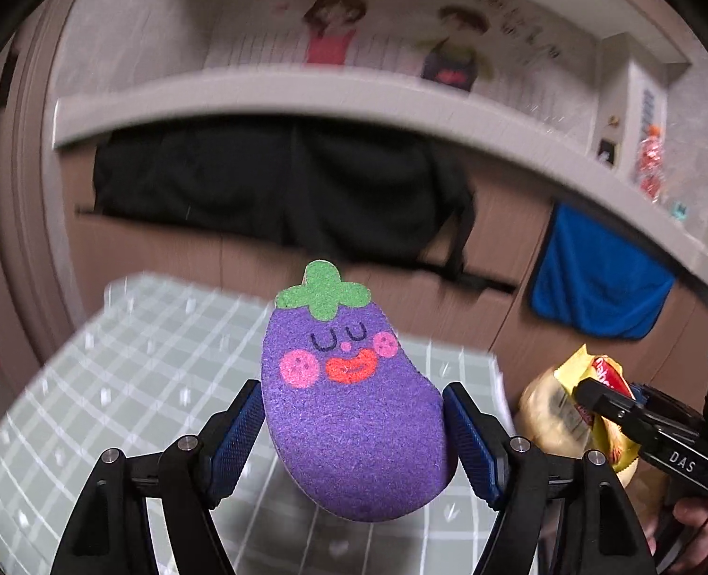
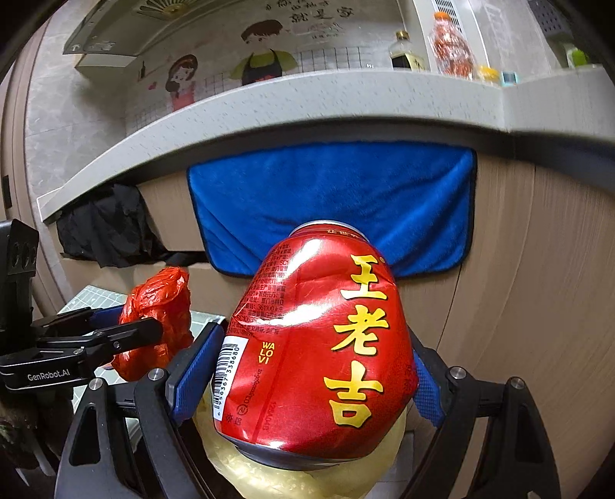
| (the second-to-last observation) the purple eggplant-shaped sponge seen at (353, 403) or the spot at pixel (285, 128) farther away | the spot at pixel (285, 128) |
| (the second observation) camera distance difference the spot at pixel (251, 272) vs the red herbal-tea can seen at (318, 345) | 246 mm |
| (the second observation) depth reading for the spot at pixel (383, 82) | 174 mm |
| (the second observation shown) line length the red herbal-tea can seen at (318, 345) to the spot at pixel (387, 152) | 217 mm |
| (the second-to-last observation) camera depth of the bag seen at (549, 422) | 288 mm |
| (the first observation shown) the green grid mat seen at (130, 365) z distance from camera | 266 mm |
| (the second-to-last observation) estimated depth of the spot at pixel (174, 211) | 362 mm |
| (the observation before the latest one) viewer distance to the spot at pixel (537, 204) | 311 mm |
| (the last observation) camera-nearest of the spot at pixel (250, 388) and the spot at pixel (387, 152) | the spot at pixel (250, 388) |
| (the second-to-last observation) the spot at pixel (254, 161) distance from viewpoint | 322 mm |
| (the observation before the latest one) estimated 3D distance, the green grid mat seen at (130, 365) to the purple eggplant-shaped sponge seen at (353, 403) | 324 mm |
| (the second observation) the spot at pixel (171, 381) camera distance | 66 mm |
